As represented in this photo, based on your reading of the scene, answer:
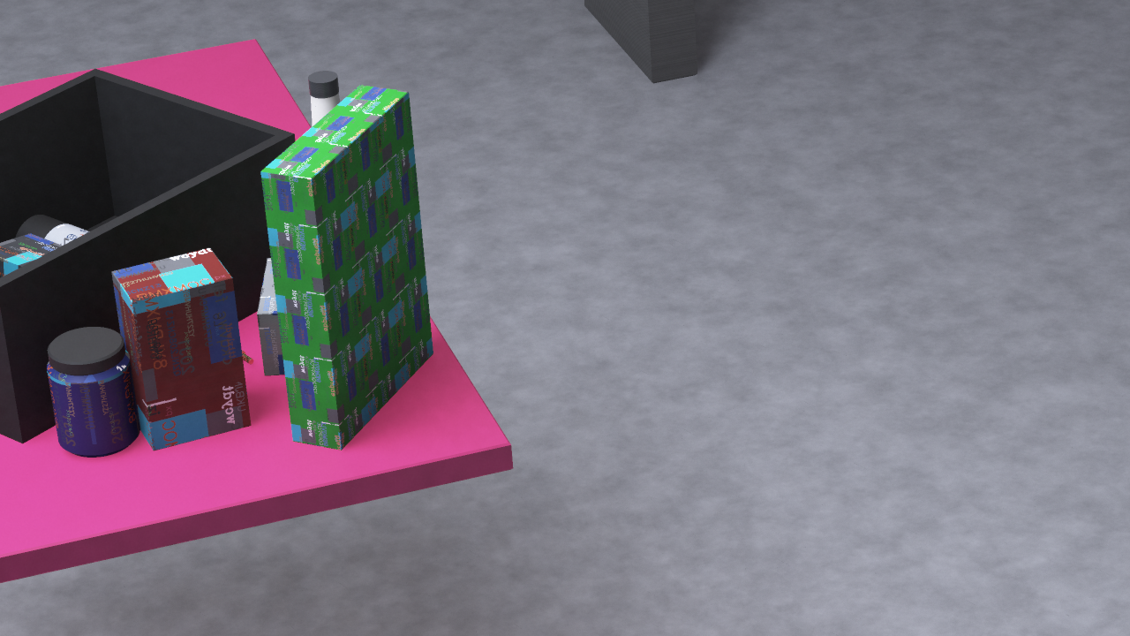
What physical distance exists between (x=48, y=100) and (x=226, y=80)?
454 mm

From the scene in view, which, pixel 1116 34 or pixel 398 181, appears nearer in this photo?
pixel 398 181

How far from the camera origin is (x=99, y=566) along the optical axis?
4626 millimetres

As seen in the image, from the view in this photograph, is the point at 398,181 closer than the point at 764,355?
Yes

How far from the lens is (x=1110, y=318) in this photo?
5.07 m

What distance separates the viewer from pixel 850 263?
17.343ft

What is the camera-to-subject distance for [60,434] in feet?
10.26

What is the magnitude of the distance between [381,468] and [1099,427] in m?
1.96

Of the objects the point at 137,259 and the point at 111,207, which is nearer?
the point at 137,259

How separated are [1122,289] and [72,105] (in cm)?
218.7

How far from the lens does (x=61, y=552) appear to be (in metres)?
3.00

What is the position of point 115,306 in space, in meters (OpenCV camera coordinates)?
(-0.440, -0.012, 3.204)

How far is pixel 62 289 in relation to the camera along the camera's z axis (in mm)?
3142

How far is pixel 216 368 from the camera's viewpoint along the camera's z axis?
311.7cm

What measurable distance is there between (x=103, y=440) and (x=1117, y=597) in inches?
69.46

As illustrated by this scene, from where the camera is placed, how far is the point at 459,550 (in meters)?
4.60

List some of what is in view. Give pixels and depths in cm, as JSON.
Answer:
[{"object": "jar", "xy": [93, 392], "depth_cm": 308.6}]

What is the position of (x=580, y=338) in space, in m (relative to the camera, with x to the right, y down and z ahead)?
(0.024, 0.032, 5.123)
